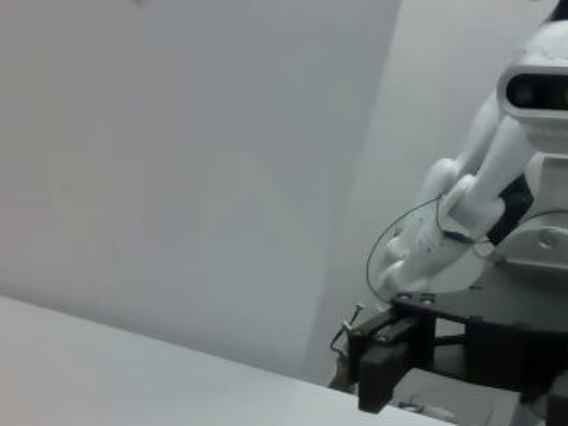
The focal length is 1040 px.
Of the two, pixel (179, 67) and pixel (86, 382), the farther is pixel (179, 67).
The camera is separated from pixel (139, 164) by 0.819 m.
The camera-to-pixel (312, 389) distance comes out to 0.794 m.
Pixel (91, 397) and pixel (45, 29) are 0.307 m apart.
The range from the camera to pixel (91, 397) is 0.660 m.
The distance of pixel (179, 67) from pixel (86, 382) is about 0.262 m.
